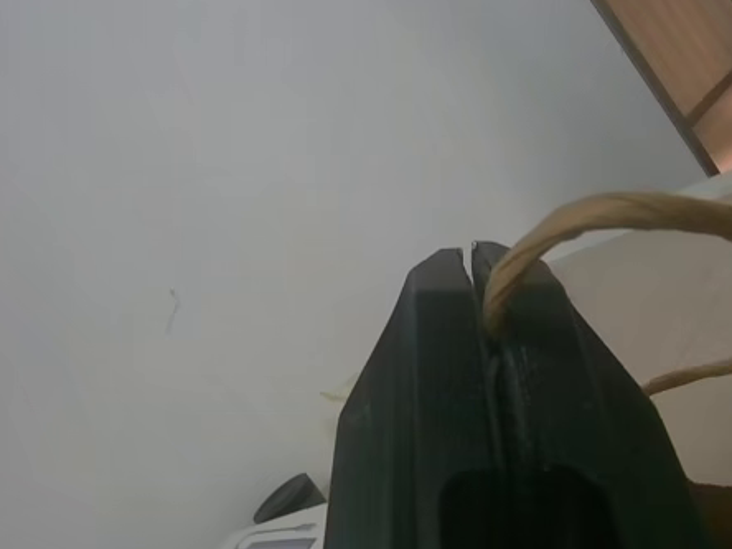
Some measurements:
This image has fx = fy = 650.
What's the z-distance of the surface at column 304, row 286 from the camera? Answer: The camera is 80.0 centimeters from the surface at column 304, row 286.
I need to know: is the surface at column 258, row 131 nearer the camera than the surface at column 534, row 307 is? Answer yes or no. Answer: No
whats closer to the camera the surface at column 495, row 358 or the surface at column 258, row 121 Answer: Going with the surface at column 495, row 358.
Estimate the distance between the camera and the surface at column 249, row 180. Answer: The depth is 80.6 centimeters.
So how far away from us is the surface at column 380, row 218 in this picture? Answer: The depth is 86.1 centimeters.
